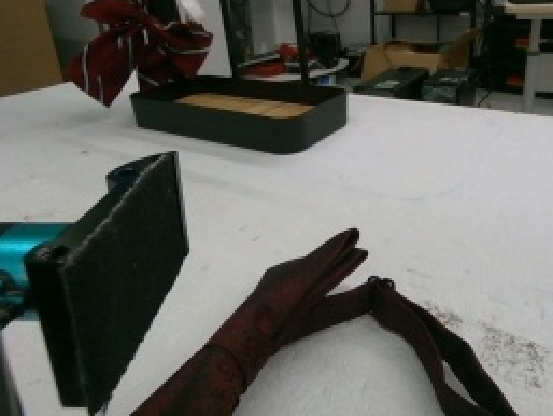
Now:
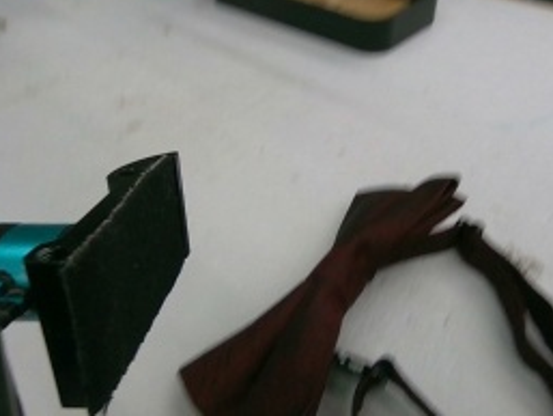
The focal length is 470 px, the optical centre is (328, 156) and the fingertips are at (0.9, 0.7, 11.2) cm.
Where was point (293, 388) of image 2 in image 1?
out of view
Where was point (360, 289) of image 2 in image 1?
[263, 360]
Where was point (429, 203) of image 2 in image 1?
[331, 255]
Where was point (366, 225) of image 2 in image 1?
[268, 289]
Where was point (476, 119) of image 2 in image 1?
[388, 196]
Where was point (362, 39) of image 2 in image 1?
[278, 141]
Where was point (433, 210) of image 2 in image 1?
[337, 261]
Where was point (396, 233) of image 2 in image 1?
[298, 290]
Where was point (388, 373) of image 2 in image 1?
out of view
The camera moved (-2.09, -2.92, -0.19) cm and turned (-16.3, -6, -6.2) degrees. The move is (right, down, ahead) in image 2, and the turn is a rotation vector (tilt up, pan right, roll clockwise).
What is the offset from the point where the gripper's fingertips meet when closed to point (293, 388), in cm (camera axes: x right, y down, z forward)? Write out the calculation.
Match in image 1: out of view, so can't triangulate
Estimated depth ≈ 12.9 cm
Right of the camera = (x − centre x) × depth ÷ focal length = (293 − 328) × 12.9 ÷ 470 = -1.0 cm
Down from the camera = (y − centre y) × depth ÷ focal length = (388 − 156) × 12.9 ÷ 470 = 6.4 cm
Offset = (right, down, depth) − fingertips = (-1.0, 6.4, 12.9) − (0.9, 0.7, 11.2) = (-1.9, 5.7, 1.7) cm
Between the fingers? no
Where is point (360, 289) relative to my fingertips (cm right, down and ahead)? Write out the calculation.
Match in image 1: (263, 360)
Lens distortion: small
With the camera's turn undone = (263, 360) rotated by (16.3, 6, 6.2) degrees = (303, 209)
Parallax in y = 209 − 289 = -80 px
Pixels from centre = 209 − 156 = 53 px
Depth = (focal length × move down − pixels from centre × move ahead) ÷ parallax = (470 × (-2.92) − 53 × (-0.19)) ÷ (-80) = (-1372.4 − (-10.07)) ÷ (-80) = -1362.33 ÷ (-80) = 17.0 cm
Right of the camera = (x − centre x) × depth ÷ focal length = (360 − 328) × 17.0 ÷ 470 = 1.2 cm
Down from the camera = (y − centre y) × depth ÷ focal length = (289 − 156) × 17.0 ÷ 470 = 4.8 cm
Offset = (right, down, depth) − fingertips = (1.2, 4.8, 17.0) − (0.9, 0.7, 11.2) = (0.3, 4.1, 5.8) cm
Between the fingers? no
